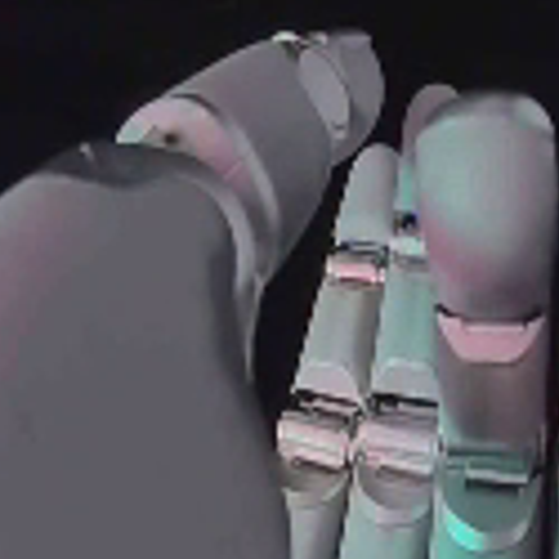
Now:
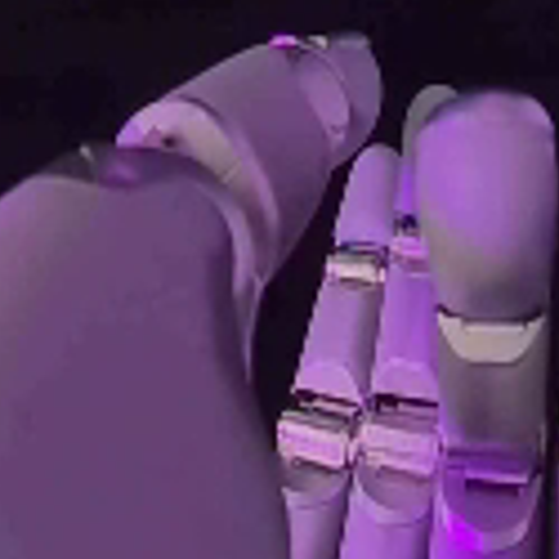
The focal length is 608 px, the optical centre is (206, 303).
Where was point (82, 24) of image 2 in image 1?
[71, 8]
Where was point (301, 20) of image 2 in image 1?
[296, 11]
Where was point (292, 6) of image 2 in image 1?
out of view
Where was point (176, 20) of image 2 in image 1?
[165, 2]
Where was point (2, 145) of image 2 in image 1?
out of view
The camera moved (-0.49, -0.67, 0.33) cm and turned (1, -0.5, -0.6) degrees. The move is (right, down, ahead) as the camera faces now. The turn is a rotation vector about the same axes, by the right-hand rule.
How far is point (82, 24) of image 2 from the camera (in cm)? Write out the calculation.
Match in image 1: (71, 8)
Lens distortion: too large to triangulate
Depth by eye ≈ 82.9 cm
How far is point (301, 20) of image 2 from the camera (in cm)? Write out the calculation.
Match in image 1: (296, 11)
Lens distortion: too large to triangulate
Depth by eye ≈ 74.7 cm
